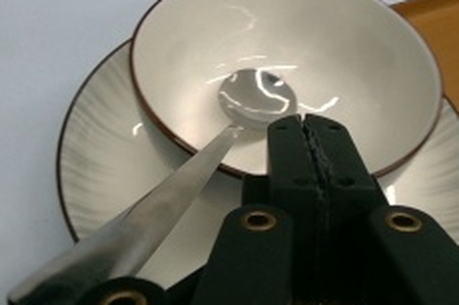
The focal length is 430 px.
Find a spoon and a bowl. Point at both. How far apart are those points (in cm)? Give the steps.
Spoon: at (270, 94), depth ~ 19.8 cm
Bowl: at (288, 22), depth ~ 20.3 cm
Offset across the image ~ 3.5 cm
Depth offset = 20.3 - 19.8 = 0.5 cm
Total distance = sqrt(offset across the image**2 + depth offset**2) = sqrt(3.5**2 + 0.5**2) = 3.5 cm
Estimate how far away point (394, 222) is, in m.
0.07
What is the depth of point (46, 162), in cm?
20.1
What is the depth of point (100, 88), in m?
0.19
